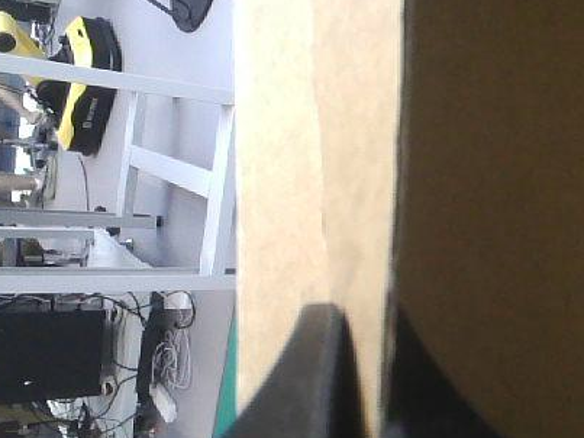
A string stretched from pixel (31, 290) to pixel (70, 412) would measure 1.50 metres.
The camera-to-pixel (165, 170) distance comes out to 2.53 metres.
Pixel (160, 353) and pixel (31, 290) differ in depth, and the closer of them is pixel (31, 290).
